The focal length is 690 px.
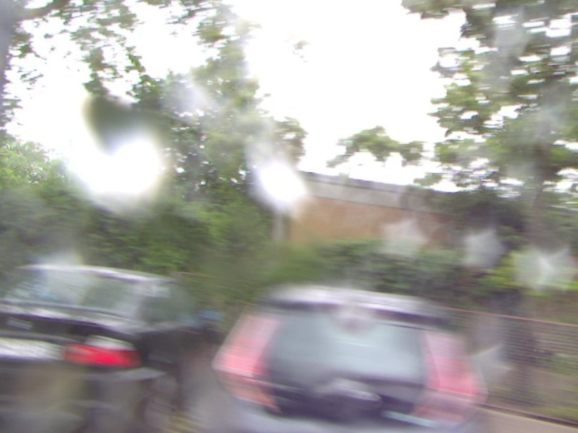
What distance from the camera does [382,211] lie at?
2032 centimetres

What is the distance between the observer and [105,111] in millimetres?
18734

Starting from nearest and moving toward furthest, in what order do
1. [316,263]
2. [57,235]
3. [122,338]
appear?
[122,338]
[316,263]
[57,235]

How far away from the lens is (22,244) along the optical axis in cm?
1763

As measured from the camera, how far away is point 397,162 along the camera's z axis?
790 inches

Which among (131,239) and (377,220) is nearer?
(131,239)

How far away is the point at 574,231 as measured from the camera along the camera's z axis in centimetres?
1642

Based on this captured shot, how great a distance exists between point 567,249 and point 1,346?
1388cm

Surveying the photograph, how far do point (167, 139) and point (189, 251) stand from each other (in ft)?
64.5

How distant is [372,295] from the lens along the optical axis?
10.6 metres

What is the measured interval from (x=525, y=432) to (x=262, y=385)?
15.7ft

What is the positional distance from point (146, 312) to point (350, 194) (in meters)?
15.1

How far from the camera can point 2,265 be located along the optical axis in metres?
17.8

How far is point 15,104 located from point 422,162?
33.2 ft

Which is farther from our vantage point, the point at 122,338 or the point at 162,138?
the point at 162,138

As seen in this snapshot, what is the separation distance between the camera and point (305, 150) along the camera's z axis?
18405 millimetres

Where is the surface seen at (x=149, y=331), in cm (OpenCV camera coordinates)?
(-106, 88, 570)

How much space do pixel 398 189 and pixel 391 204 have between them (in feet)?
4.07

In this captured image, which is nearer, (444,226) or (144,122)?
(444,226)

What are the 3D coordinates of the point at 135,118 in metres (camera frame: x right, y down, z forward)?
(-7.21, -4.48, 37.24)

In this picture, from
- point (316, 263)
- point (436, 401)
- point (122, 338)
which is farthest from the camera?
point (316, 263)

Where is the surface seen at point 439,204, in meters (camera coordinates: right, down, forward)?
(4.19, -0.37, 19.21)

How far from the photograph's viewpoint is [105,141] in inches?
1434
